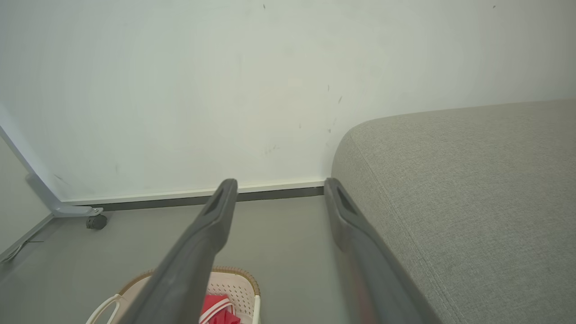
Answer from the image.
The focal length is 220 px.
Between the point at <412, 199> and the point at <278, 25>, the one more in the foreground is the point at <412, 199>.
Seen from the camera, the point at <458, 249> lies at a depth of 223 mm.
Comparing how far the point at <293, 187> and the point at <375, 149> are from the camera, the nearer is the point at <375, 149>.
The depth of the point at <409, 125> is 437 mm.
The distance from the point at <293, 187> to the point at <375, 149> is 406 mm.
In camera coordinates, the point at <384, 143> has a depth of 410 mm.
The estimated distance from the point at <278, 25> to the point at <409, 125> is 393 mm.
